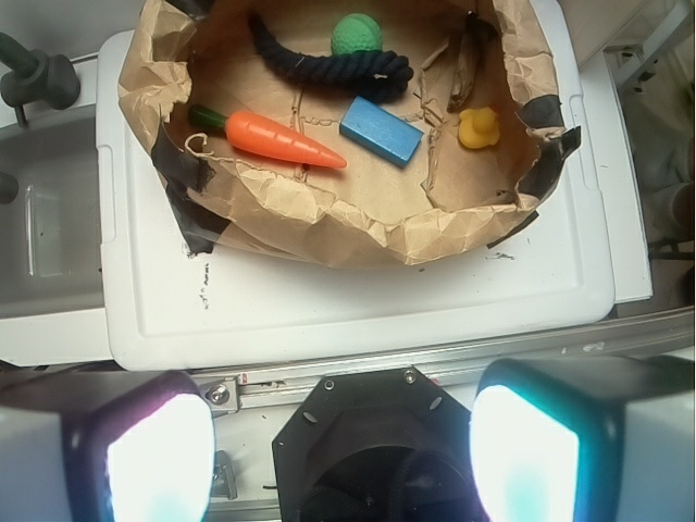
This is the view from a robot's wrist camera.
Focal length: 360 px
> Checking: how far is the spot at 265,303 from my camera right now? Round it. Tell me briefly.
In camera coordinates, the spot at 265,303 has a depth of 29 cm.
> Please report the distance between the lens and the spot at 459,92. Round it. Tell me briefly.
Along the camera's viewing axis, the spot at 459,92 is 29 cm out.
> Estimate depth: the spot at 408,83. Round it. Tell me briefly.
Looking through the camera, the spot at 408,83 is about 30 cm away.
